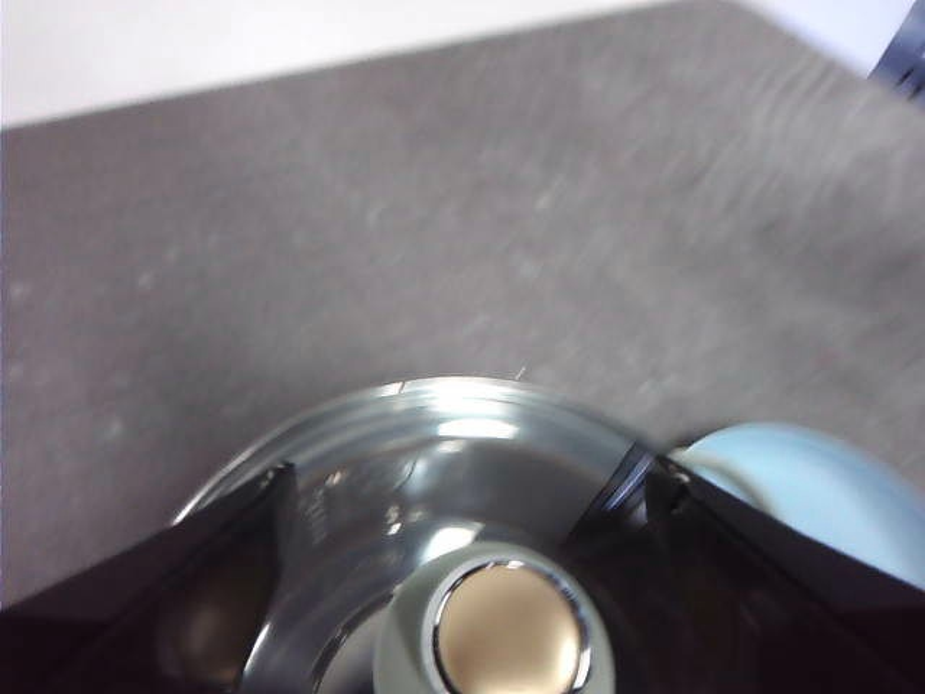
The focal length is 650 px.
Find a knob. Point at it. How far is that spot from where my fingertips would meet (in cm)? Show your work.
Where the fingertips would meet: pixel (472, 480), depth: about 13.3 cm
Knob: pixel (506, 636), depth: about 17.0 cm
Ahead = object depth - fingertip depth = 17.0 - 13.3 = 3.7 cm
Right of the fingertips: about 0.9 cm
Down from the fingertips: about 4.8 cm
Total distance = sqrt(ahead^2 + right^2 + down^2) = sqrt(3.7^2 + 0.9^2 + 4.8^2) = 6.1 cm
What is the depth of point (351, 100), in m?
0.647
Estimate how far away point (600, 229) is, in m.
0.577
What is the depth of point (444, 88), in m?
0.679
